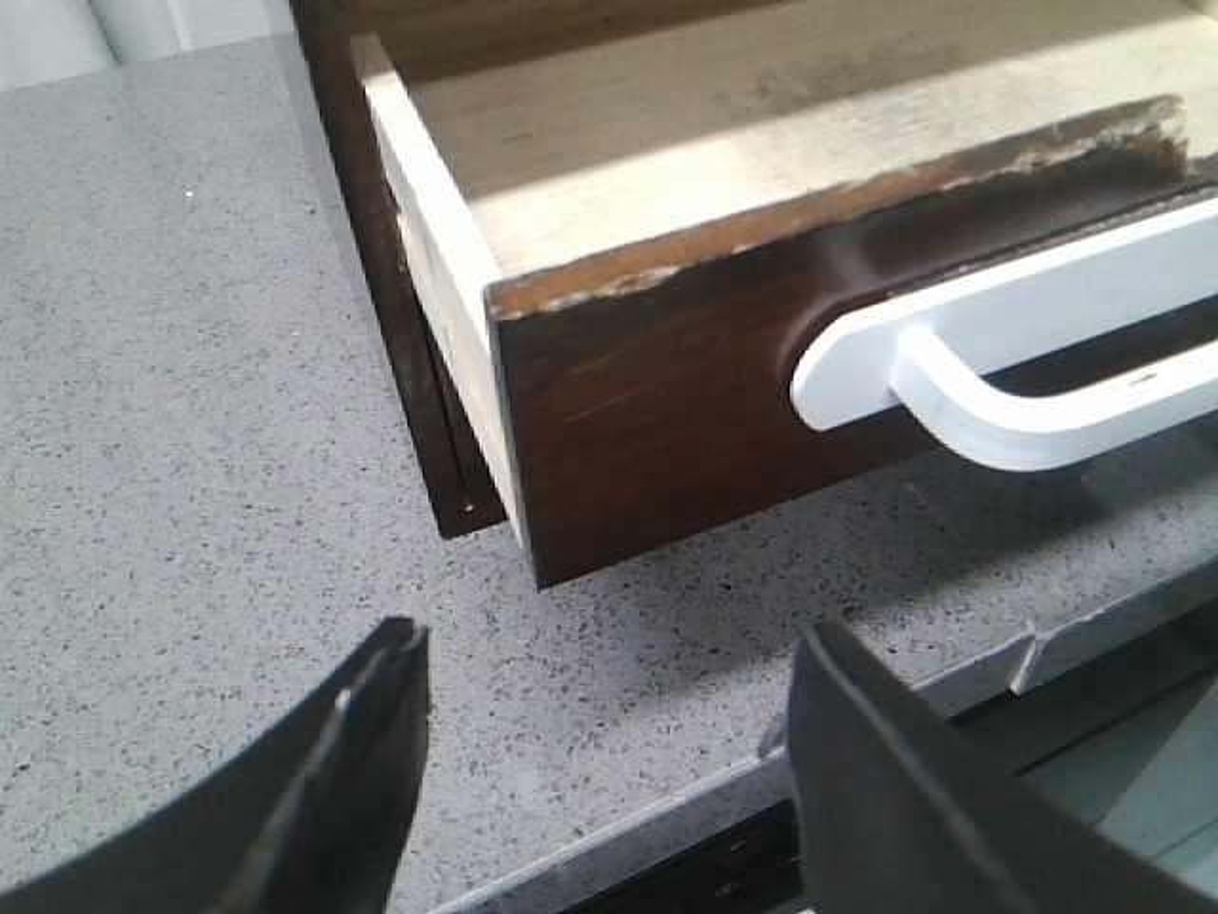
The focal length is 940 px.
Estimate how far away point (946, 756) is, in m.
0.083
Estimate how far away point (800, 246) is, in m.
0.169
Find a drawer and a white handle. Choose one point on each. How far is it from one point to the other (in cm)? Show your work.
Drawer: pixel (649, 195), depth ≈ 30.3 cm
White handle: pixel (920, 351), depth ≈ 18.7 cm
Offset across the image ≈ 7.6 cm
Depth offset = 30.3 − 18.7 = 11.6 cm
Straight-line distance = √(offset across the image² + depth offset²) = √(7.6² + 11.6²) = 13.9 cm
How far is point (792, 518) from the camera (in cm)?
35.5
